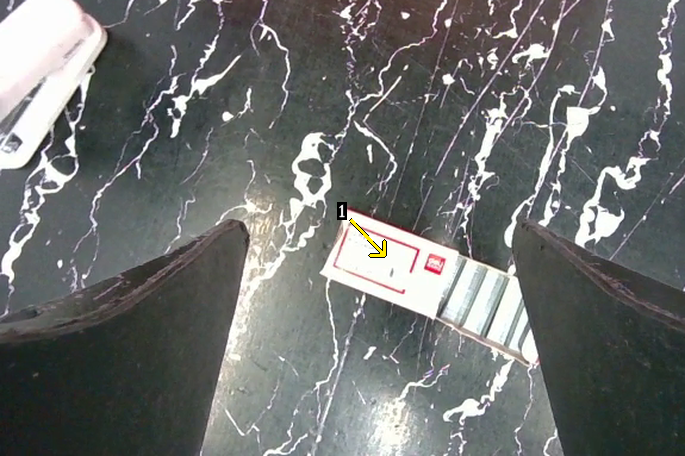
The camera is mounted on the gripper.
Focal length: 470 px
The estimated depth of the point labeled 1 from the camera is 25.9 cm.
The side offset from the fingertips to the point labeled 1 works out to 0.1 cm right.
